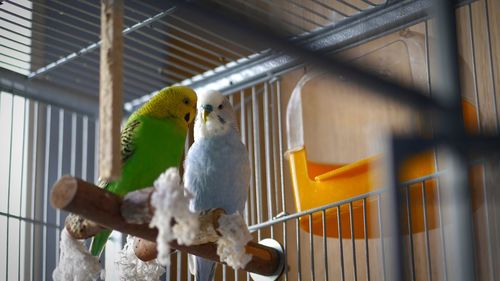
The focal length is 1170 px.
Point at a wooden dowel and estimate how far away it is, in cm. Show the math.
Position in the image: (113, 218)
Edges: (53, 190), (277, 268)
Size in pixels = √((277 − 53)² + (268 − 190)²) = 237 px
True size ≈ 16.5 cm
Depth = focal length × true size ÷ size in pixels = 1170 × 16.5 ÷ 237 = 81.5 cm
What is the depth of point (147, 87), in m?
1.149
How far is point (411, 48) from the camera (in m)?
1.029
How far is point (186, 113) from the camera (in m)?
0.999
